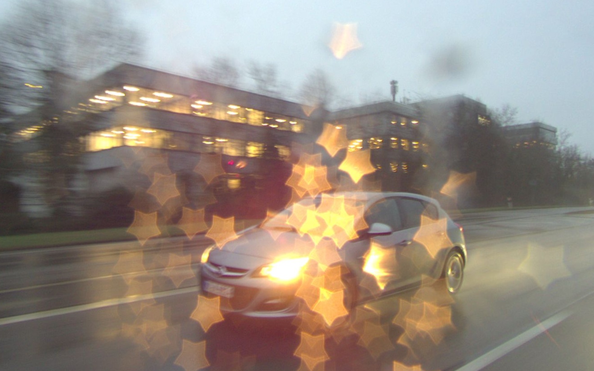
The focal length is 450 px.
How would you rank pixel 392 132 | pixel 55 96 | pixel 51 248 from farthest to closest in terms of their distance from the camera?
pixel 392 132, pixel 55 96, pixel 51 248

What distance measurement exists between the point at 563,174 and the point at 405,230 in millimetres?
84481

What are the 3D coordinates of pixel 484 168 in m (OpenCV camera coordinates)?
(18.81, -1.66, 47.94)

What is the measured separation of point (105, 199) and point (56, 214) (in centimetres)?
288

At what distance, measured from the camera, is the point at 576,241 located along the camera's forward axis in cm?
1404

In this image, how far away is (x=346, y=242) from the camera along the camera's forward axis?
5.02m

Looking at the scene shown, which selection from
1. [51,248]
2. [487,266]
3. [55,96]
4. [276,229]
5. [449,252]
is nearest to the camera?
[276,229]

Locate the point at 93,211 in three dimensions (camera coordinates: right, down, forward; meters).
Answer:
(-9.40, 1.14, 19.64)

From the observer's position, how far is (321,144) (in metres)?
32.8

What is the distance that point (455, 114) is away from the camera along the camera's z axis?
4177 cm

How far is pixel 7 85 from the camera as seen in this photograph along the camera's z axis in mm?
15247

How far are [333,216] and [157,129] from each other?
17685 mm

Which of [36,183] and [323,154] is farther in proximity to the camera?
[323,154]

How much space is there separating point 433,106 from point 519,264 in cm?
3471

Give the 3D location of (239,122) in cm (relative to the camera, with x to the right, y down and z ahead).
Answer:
(-340, -354, 2579)

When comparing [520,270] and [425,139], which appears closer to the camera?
[520,270]

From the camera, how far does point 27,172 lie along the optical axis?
16735 millimetres

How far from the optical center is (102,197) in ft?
64.5

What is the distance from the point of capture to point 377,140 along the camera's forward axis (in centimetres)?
3285

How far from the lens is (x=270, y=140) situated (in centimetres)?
3259

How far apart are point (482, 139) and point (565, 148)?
39.6 meters

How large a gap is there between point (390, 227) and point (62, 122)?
1941 centimetres

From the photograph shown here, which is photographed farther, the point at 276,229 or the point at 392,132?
the point at 392,132
